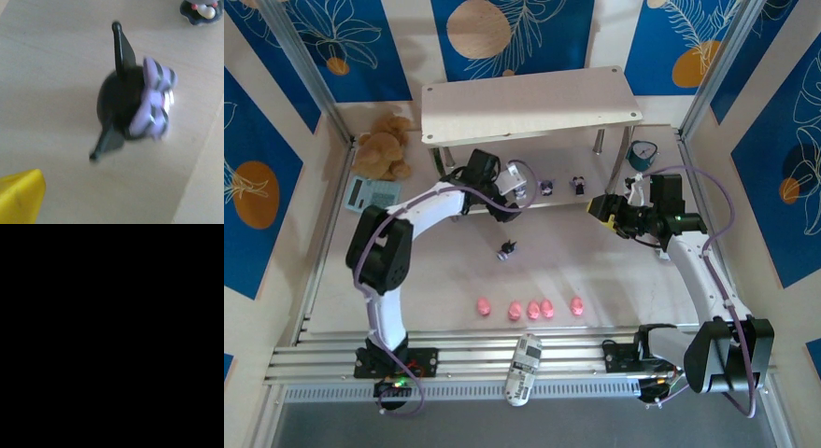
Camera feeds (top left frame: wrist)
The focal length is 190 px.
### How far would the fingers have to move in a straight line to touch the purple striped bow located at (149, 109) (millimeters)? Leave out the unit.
41

